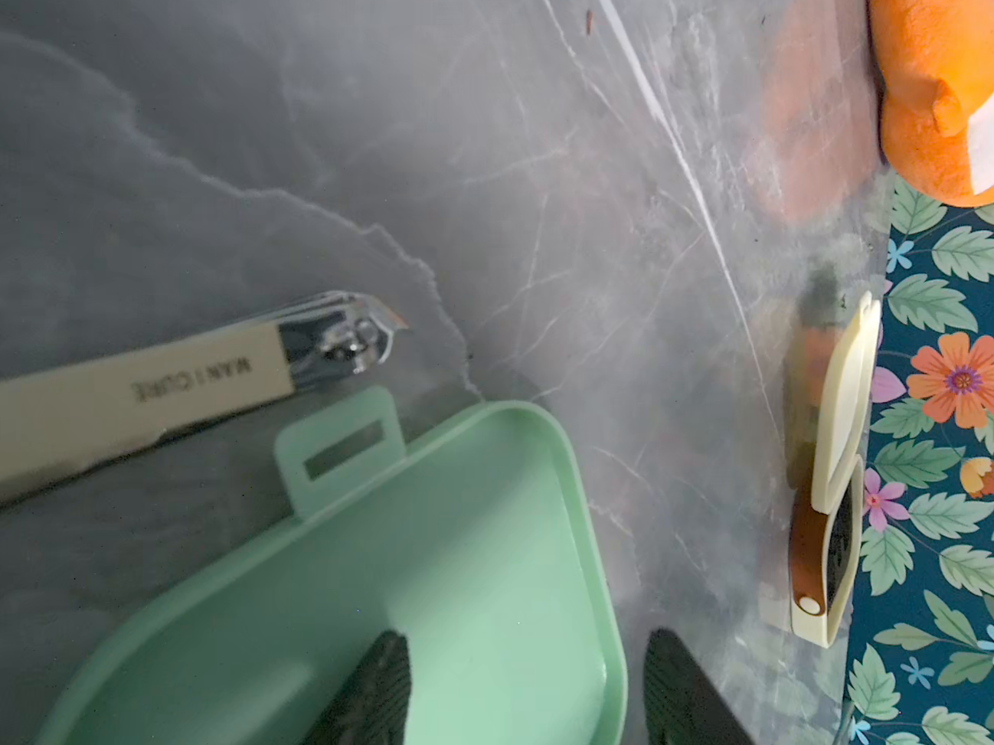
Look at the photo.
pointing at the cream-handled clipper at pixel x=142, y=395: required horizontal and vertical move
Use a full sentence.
To center the cream-handled clipper at pixel x=142, y=395 on the tool axis, the gripper moves 5.3 cm left and 5.3 cm up.
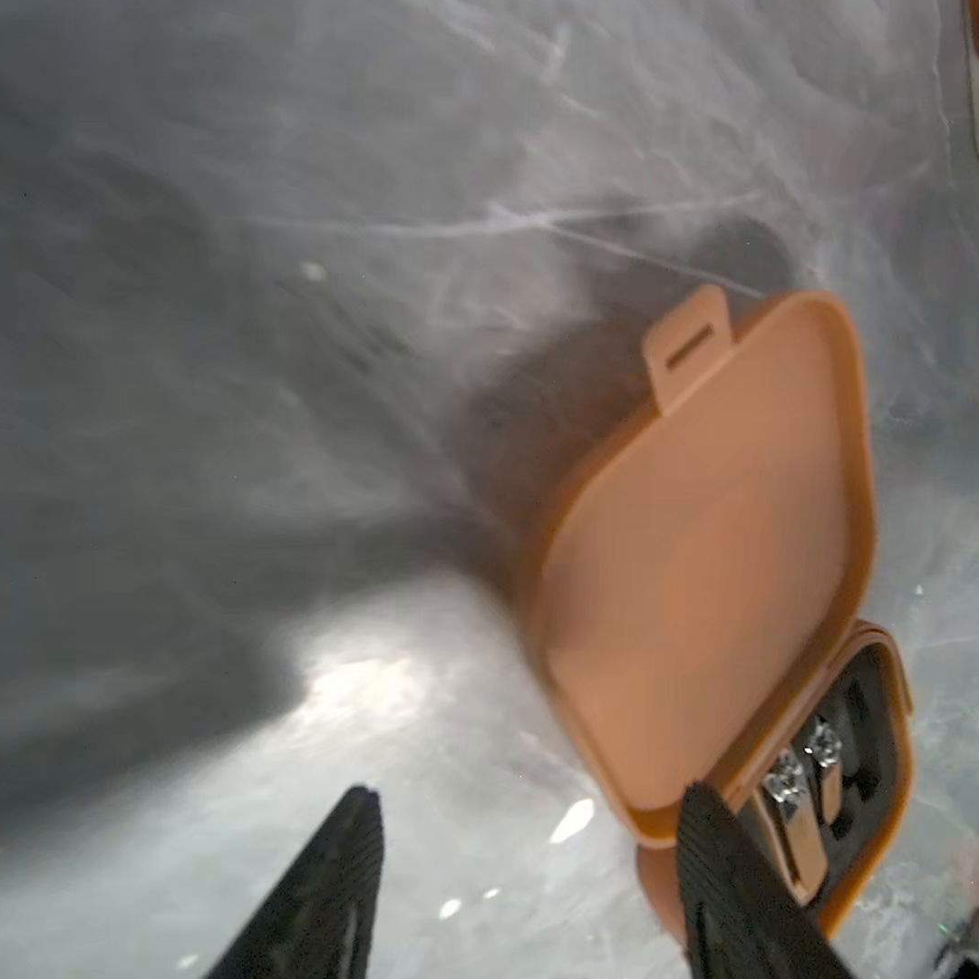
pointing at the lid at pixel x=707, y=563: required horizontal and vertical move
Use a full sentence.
To center the lid at pixel x=707, y=563 on the tool axis, the gripper moves 4.1 cm right and 0.1 cm up.
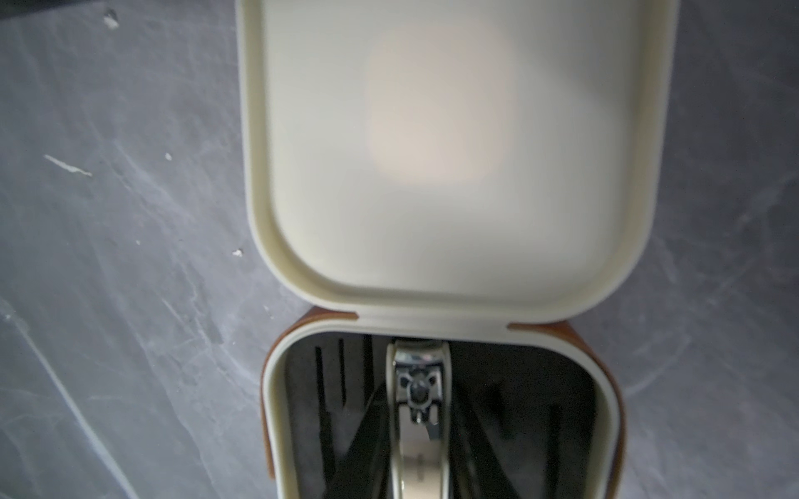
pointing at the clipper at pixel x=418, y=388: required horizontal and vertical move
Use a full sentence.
To center the clipper at pixel x=418, y=388 on the tool axis, the gripper moves 0.3 cm right and 2.1 cm up.
